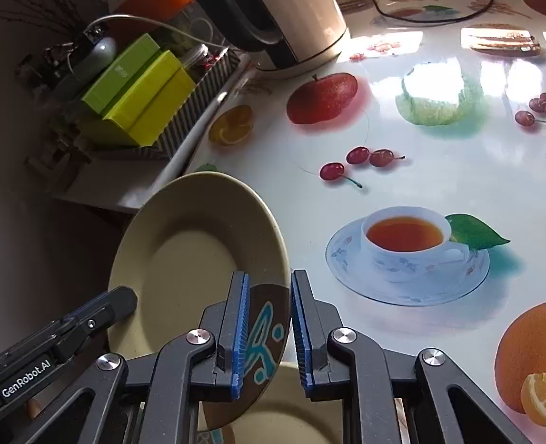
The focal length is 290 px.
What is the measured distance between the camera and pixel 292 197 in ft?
0.78

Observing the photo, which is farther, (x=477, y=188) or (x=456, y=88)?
(x=456, y=88)

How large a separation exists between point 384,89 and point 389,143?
0.07 metres

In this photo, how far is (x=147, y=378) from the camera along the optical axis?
6.4cm

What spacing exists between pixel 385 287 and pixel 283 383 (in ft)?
0.27

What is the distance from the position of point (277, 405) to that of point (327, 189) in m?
0.16

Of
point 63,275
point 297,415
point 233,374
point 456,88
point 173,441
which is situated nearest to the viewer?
point 173,441

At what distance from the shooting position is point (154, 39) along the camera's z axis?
0.41 metres

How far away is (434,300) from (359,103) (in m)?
0.19

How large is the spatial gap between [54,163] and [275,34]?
32.95 inches

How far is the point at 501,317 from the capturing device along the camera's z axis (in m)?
0.12

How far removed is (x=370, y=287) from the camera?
173mm

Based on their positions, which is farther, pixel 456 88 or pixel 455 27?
pixel 455 27

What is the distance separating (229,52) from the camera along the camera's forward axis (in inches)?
16.77

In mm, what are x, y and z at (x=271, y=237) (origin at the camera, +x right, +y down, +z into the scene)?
(-1, 7, 125)

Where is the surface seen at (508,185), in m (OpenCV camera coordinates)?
(0.158, -0.021, 0.148)

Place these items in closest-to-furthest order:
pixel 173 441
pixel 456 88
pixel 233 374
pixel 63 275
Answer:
pixel 173 441 < pixel 233 374 < pixel 456 88 < pixel 63 275

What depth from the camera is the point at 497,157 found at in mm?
159

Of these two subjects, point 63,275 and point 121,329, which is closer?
point 121,329

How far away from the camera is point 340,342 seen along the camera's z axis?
75 millimetres

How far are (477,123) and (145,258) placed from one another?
26.5 cm

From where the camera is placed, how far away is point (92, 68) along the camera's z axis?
0.35m

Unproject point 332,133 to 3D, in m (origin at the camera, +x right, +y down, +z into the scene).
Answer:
(0.054, -0.079, 0.251)
